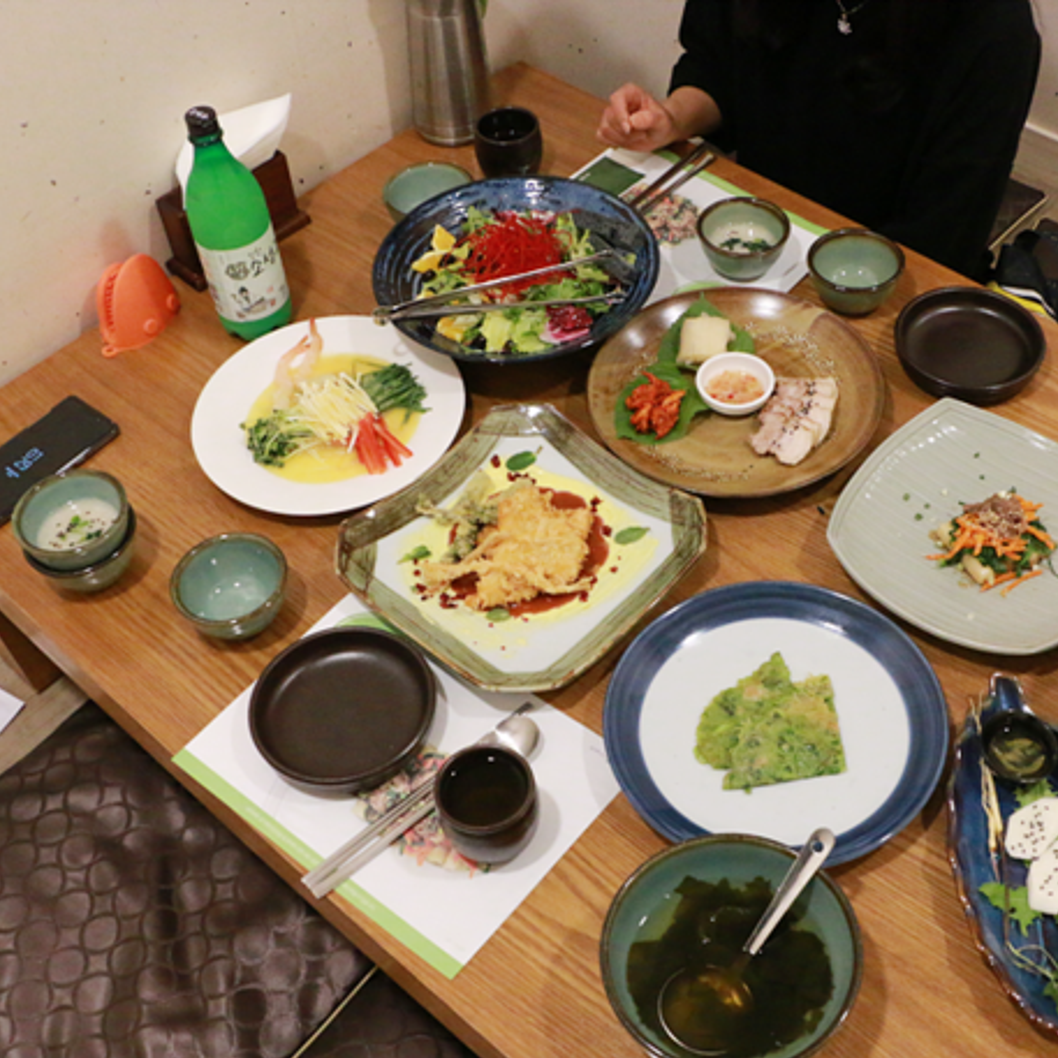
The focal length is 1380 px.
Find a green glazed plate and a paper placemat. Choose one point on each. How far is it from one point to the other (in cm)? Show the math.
Green glazed plate: at (526, 637), depth ≈ 102.6 cm
Paper placemat: at (397, 876), depth ≈ 94.2 cm
Gap across the image ≈ 17.7 cm
Depth gap = 102.6 - 94.2 = 8.4 cm
Distance = √(gap across the image² + depth gap²) = √(17.7² + 8.4²) = 19.6 cm
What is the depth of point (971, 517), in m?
1.08
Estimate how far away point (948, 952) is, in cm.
90.9
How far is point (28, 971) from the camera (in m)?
1.05
